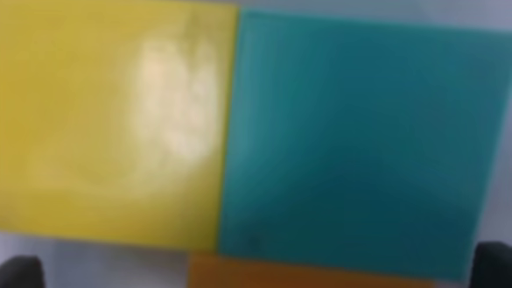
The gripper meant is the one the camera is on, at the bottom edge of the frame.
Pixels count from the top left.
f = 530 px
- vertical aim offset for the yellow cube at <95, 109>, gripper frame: Up 4 centimetres.
